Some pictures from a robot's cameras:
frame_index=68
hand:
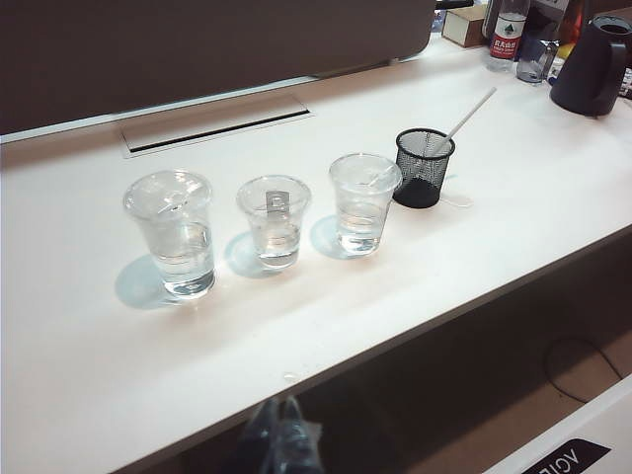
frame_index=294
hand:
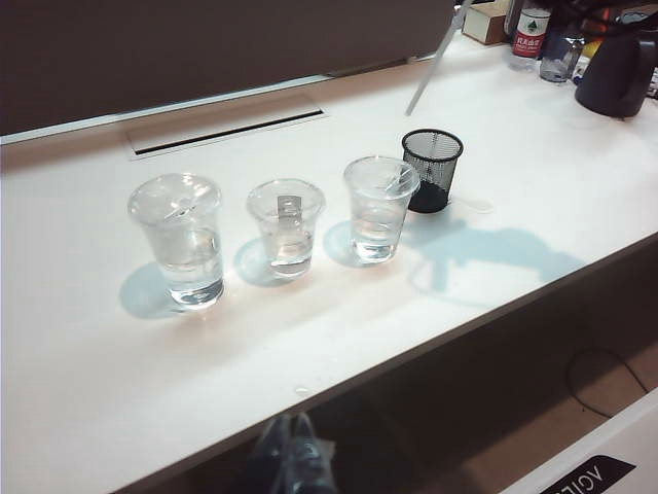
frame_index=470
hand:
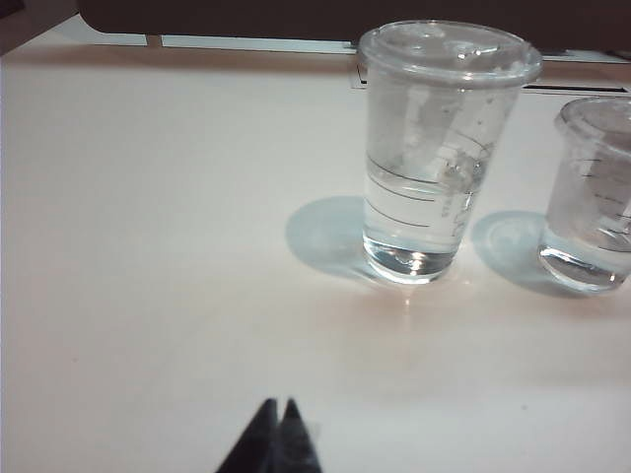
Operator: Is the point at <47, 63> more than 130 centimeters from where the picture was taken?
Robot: No
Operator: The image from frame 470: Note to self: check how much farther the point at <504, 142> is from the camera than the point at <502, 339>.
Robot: 21.8 centimeters
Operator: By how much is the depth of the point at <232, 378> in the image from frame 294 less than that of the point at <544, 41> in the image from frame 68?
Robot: 55.8 centimeters
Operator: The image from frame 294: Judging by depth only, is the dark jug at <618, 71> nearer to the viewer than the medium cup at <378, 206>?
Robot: No
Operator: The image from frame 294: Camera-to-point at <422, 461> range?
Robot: 110.8 centimeters
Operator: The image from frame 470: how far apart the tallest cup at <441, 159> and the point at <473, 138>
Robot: 1.9 centimeters
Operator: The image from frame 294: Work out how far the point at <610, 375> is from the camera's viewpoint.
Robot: 130.1 centimeters
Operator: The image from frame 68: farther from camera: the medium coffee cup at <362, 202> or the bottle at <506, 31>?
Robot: The bottle
